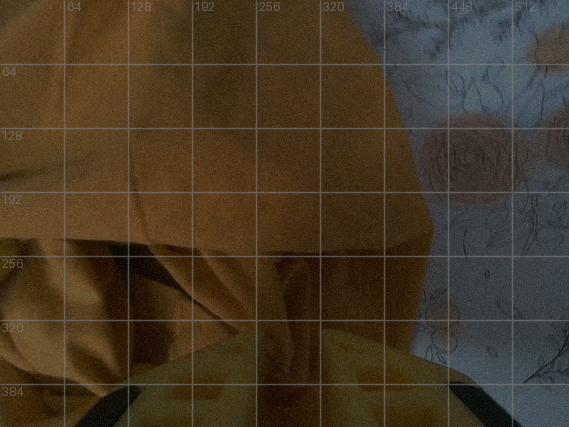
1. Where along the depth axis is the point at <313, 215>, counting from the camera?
4.3 inches
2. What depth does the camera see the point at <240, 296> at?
4.0 inches
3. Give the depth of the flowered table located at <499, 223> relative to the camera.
5.4 inches
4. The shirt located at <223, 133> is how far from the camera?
4.1 inches
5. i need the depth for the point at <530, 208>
5.3 inches
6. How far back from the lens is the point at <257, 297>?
4.0 inches
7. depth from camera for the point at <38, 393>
4.9 inches
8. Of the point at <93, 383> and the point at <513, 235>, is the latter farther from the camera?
yes
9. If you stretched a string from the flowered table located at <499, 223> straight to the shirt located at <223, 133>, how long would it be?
4.4 inches
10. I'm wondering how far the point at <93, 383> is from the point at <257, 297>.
2.5 inches
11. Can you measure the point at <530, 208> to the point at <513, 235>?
0.5 inches
